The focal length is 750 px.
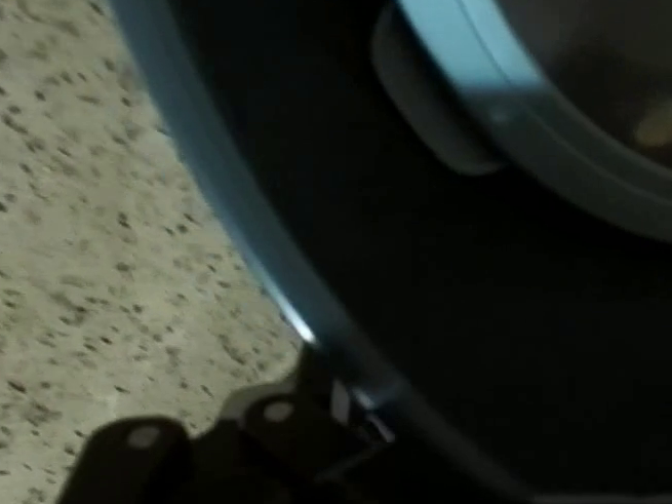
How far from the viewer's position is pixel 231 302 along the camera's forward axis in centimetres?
24.7

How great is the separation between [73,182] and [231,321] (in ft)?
0.218

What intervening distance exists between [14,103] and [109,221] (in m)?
0.040

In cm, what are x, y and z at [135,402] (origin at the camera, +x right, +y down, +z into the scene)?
(-6.4, 4.9, 24.9)

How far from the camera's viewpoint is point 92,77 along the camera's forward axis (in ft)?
0.668

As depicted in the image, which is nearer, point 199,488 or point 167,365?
point 199,488

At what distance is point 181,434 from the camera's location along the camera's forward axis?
0.111 meters

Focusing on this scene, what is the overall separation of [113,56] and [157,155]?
0.029 meters

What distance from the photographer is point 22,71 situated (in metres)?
0.197

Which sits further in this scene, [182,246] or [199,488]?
[182,246]

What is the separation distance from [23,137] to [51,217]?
0.023 meters

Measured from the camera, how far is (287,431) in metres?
0.111

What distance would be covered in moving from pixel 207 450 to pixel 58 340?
13.2cm

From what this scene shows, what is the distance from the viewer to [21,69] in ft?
0.646

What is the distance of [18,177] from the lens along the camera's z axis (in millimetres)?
208

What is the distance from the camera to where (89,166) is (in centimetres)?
21.3

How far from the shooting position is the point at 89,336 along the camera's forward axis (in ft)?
0.767

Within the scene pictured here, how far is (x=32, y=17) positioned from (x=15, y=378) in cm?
10.3

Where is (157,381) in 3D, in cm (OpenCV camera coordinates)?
(-5.7, 4.2, 24.9)

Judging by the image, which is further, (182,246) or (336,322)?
(182,246)

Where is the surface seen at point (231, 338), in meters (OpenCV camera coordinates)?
(-0.034, 0.028, 0.252)
